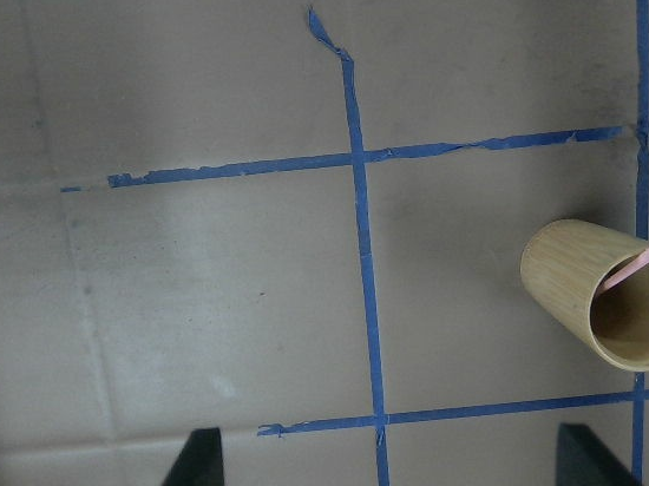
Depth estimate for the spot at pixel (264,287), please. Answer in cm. The camera is 47.5 cm from the spot at pixel (264,287).
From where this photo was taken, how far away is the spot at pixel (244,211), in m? 0.462 m or so.
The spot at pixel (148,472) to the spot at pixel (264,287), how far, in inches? Just about 8.3 in.
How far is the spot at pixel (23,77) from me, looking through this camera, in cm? Close to 44.7 cm.
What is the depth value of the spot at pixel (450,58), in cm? About 43.1 cm.
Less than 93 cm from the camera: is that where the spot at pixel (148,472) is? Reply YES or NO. YES
